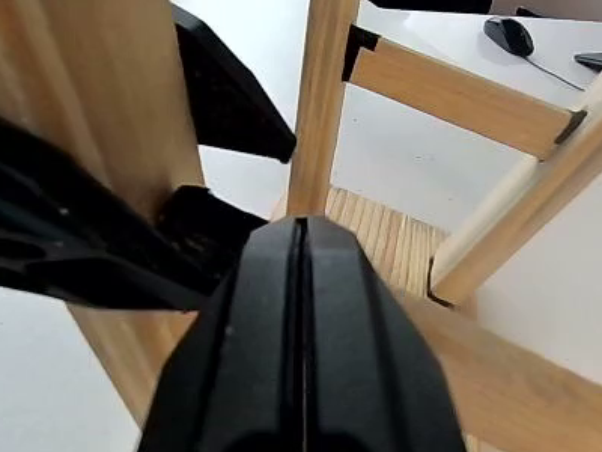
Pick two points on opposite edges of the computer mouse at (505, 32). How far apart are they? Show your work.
True size ≈ 9.8 cm
Opposite edges: (486, 19), (533, 50)
Apparent size = √((533 − 486)² + (50 − 19)²) = 56 px
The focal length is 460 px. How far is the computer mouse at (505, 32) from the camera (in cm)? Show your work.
Distance from the camera = focal length × true size / apparent size = 460 × 9.8 / 56 = 80.5 cm
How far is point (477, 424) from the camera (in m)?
0.129
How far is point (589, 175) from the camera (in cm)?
21.0
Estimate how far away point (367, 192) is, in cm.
36.2
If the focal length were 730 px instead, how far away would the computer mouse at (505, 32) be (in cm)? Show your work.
Distance from the camera = focal length × true size / apparent size = 730 × 9.8 / 56 = 127.8 cm
